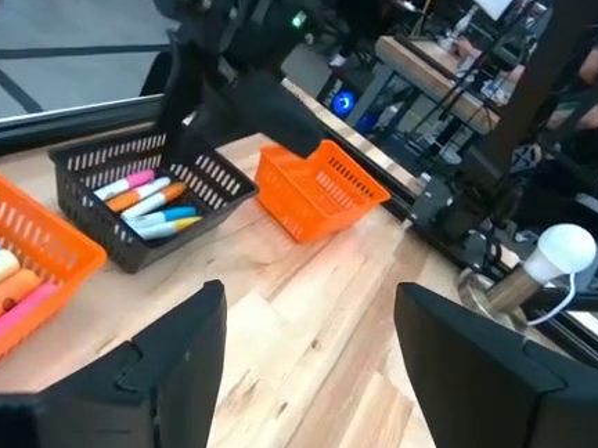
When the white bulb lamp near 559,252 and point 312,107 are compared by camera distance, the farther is point 312,107.
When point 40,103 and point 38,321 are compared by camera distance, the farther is point 40,103.
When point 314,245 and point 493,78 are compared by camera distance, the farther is point 493,78.
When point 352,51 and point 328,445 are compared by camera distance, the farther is point 352,51.
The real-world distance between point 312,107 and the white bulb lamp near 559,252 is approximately 0.48 m.
